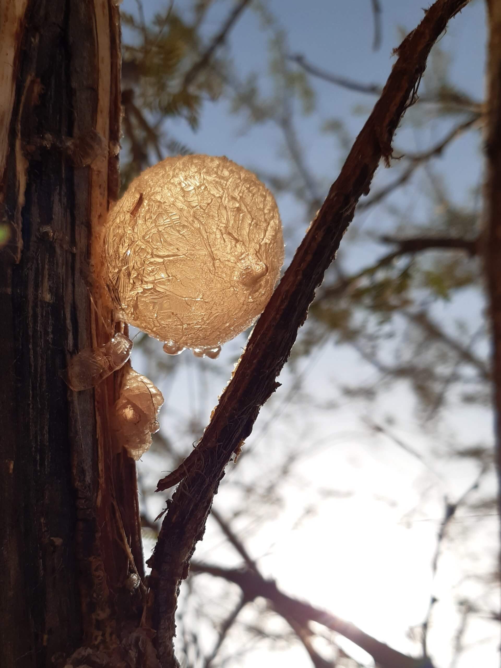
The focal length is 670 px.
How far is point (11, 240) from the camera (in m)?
0.146
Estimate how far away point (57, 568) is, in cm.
14.4
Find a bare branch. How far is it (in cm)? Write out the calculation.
Location: (277, 332)
Edge pixels: (160, 659), (441, 0)
Size in the image = √((441 - 160)² + (659 - 0)²) = 716 px
True size ≈ 16.0 cm
Distance = focal length × true size / size in the image = 670 × 16.0 / 716 = 15.0 cm
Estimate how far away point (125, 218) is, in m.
0.164
